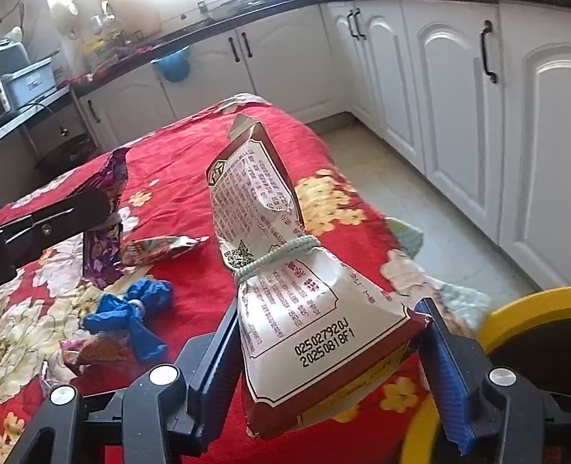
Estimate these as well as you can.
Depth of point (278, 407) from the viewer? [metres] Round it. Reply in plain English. Along the camera's viewing axis, point (278, 407) is 0.08 m out.
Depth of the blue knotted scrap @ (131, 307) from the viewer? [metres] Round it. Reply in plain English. Along the camera's viewing axis, the blue knotted scrap @ (131, 307) is 0.26 m out.
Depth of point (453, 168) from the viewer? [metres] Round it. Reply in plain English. Along the camera's viewing axis, point (453, 168) is 0.91 m out.
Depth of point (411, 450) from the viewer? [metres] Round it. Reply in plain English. Along the camera's viewing axis, point (411, 450) is 0.19 m out.
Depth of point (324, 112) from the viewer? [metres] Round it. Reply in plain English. Along the camera's viewing axis, point (324, 112) is 1.78 m out.
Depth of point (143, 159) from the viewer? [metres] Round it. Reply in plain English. Along the camera's viewing axis, point (143, 159) is 0.61 m out.
